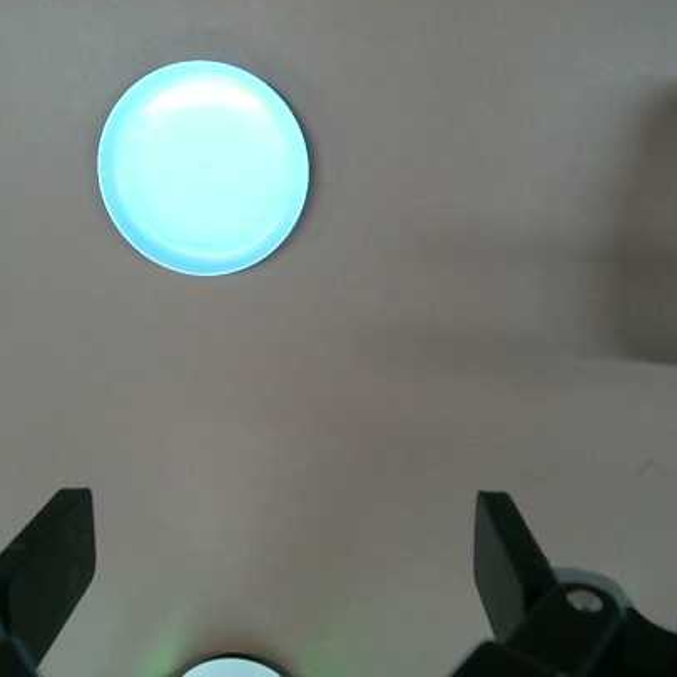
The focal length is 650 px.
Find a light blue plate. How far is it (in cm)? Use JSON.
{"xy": [203, 159], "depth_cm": 57.6}
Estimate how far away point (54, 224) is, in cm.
59.7
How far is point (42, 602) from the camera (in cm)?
12.4
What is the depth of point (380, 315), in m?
0.608
